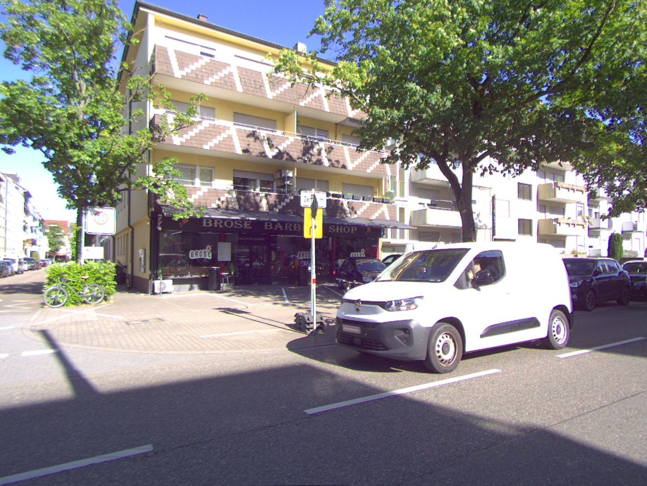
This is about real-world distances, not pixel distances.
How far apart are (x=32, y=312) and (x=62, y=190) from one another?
5201 millimetres

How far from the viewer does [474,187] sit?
27.2m

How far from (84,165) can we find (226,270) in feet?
26.1

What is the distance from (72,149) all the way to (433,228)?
21.0 meters

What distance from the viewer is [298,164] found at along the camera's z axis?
68.5ft

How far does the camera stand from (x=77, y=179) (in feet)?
43.6

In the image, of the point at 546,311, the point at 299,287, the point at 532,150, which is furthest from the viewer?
the point at 299,287

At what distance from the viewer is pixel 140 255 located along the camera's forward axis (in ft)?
59.3

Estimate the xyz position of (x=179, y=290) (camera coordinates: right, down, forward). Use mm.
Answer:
(-6576, 2063, 17919)

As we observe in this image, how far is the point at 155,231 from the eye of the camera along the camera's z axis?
56.5 feet

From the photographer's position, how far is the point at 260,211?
60.0 ft

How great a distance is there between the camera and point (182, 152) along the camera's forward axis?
59.3 feet

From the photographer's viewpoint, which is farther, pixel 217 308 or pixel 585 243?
pixel 585 243

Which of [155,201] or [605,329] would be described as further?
[155,201]

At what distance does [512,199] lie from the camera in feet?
105

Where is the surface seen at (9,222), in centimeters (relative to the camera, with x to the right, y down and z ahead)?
(-5163, -316, 6366)

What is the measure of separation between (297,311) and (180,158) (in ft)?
34.7

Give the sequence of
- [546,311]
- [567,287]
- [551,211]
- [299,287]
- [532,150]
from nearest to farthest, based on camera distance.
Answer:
[546,311], [567,287], [532,150], [299,287], [551,211]

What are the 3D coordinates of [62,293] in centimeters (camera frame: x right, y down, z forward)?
(-853, 158, 1270)

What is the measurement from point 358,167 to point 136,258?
12529 mm

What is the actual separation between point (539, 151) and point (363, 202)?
486 inches

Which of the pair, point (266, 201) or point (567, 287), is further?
point (266, 201)

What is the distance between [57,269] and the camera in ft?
42.6
